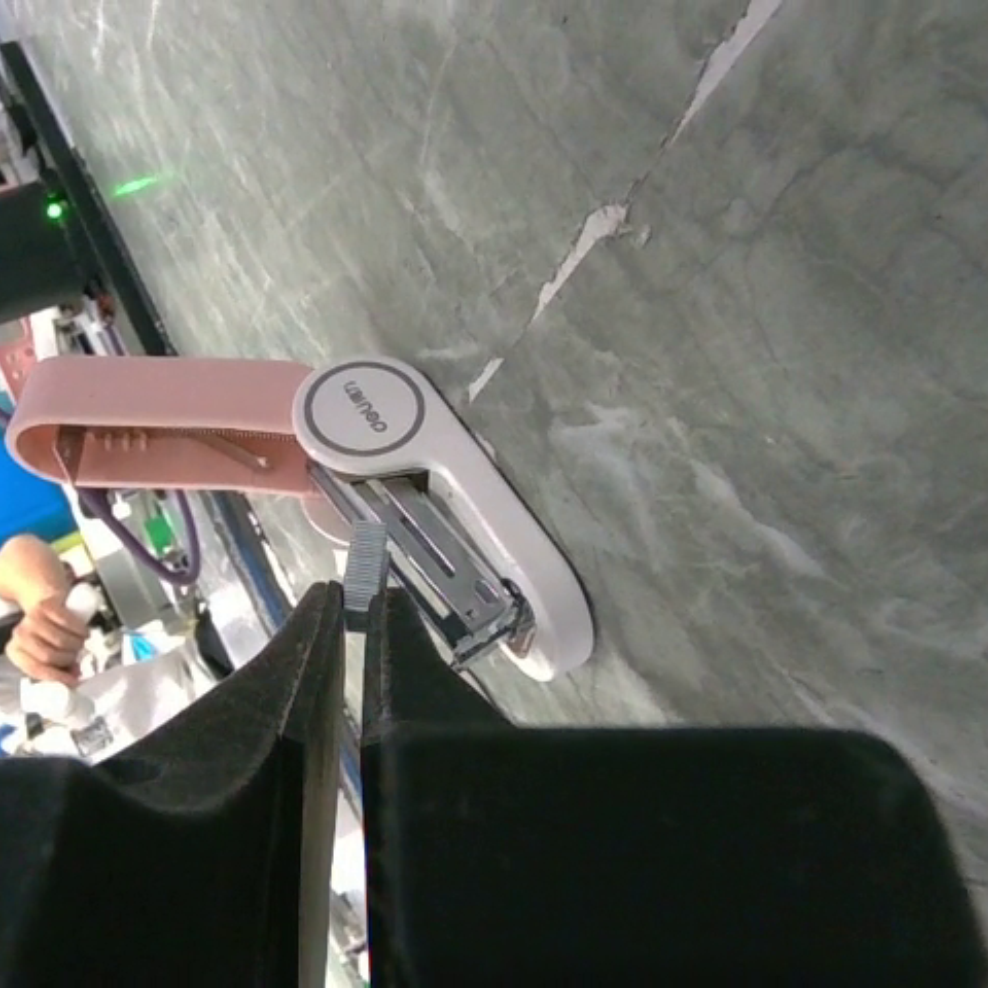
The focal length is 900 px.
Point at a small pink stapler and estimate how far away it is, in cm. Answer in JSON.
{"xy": [340, 437], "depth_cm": 15.3}
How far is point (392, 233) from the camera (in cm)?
15.1
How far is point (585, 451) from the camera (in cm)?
12.4
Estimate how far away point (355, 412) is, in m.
0.156
